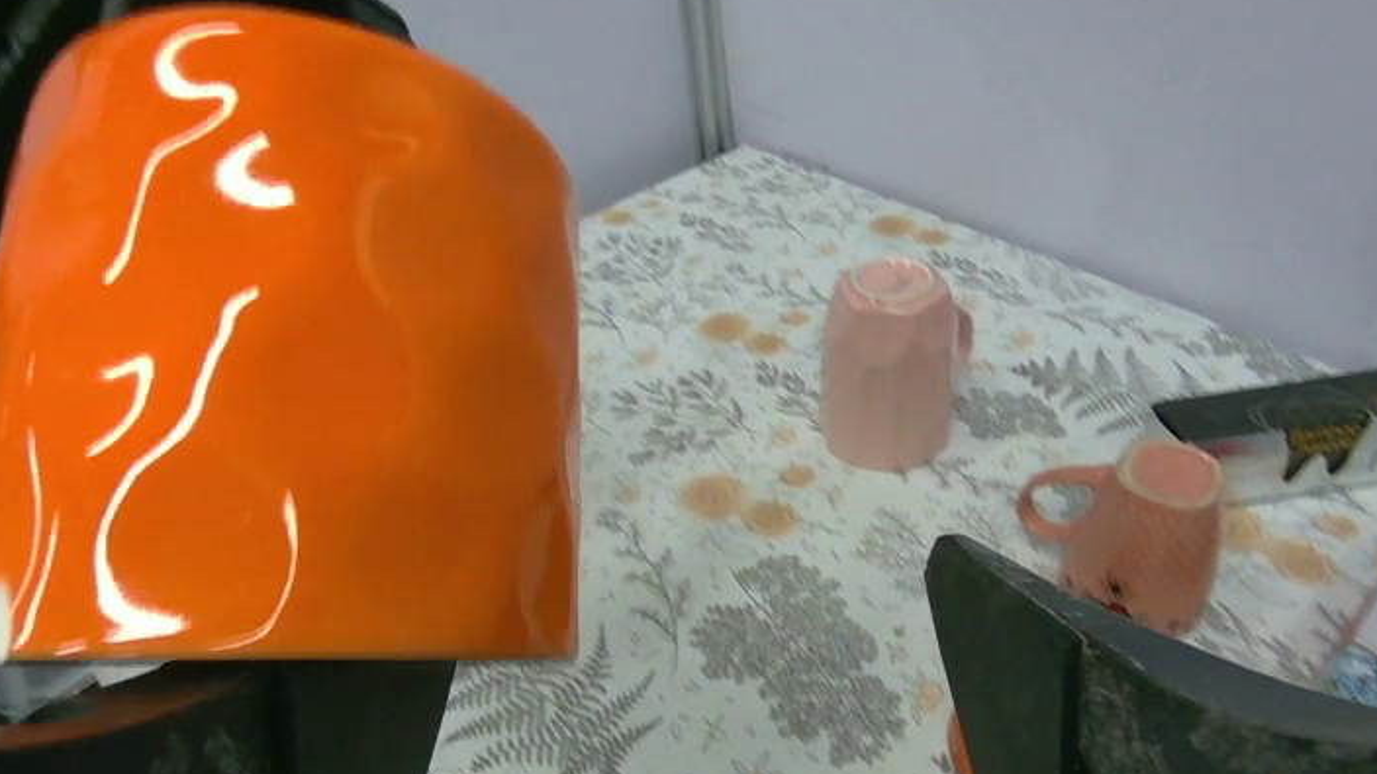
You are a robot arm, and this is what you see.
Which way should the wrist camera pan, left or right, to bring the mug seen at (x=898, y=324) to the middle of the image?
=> right
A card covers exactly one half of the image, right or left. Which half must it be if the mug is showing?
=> left
